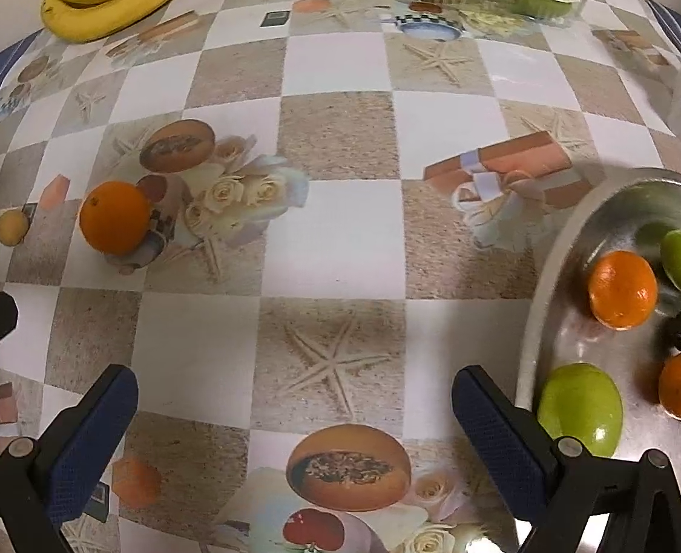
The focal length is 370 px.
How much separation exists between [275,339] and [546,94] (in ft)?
0.736

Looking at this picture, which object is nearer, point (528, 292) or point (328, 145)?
point (528, 292)

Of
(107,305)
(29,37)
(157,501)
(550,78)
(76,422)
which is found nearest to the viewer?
(76,422)

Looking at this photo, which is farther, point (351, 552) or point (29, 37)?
point (29, 37)

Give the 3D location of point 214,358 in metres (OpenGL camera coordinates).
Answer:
(-0.058, -0.039, -0.163)

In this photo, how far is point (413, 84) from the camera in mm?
200

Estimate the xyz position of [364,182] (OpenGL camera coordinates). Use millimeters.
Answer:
(13, 47, -183)

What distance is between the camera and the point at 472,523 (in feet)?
0.432

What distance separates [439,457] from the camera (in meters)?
0.143

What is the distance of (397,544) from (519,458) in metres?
0.097

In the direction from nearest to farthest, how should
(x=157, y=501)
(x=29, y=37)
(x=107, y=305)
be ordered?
(x=157, y=501)
(x=107, y=305)
(x=29, y=37)

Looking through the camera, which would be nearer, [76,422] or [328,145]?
[76,422]

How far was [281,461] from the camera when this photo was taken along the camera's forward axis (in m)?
0.147

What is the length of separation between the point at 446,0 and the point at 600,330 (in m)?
0.257

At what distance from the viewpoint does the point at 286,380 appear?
6.22 inches

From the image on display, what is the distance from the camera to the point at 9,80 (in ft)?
0.881

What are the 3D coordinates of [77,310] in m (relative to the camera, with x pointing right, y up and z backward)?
(-0.149, -0.021, -0.174)

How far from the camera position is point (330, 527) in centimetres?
13.5

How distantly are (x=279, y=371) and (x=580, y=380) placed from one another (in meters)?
0.128

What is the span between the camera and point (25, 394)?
159mm

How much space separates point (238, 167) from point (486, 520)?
0.218m

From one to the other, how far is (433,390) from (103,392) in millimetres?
127

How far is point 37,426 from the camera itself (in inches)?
6.00
